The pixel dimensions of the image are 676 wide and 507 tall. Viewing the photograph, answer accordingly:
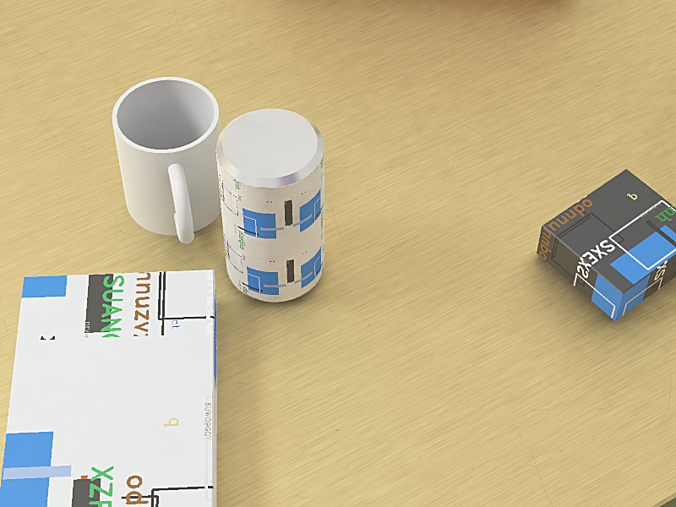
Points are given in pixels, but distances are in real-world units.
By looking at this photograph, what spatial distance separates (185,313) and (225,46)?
284 mm

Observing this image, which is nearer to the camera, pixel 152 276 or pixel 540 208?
pixel 152 276

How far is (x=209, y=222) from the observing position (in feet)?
3.157

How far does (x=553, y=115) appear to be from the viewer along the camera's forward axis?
1.031 metres

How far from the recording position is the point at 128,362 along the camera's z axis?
849 mm

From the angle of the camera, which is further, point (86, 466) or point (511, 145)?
point (511, 145)

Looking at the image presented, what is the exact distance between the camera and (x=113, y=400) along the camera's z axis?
83.2cm

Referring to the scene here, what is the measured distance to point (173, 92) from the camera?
37.10 inches

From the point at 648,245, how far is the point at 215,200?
0.961 ft

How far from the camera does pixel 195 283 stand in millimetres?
888

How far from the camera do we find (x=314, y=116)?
102.9 centimetres

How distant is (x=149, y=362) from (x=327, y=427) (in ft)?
0.384

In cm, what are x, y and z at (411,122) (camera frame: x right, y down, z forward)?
(5.5, -9.7, 102.6)

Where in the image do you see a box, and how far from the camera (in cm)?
[614, 243], 91.4 cm

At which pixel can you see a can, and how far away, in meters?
(272, 203), 0.838 meters

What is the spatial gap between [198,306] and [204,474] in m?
0.121

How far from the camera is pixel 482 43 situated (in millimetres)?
1079

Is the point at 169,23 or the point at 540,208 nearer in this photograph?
the point at 540,208

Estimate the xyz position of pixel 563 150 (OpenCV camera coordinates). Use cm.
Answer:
(16.4, -7.5, 100.8)
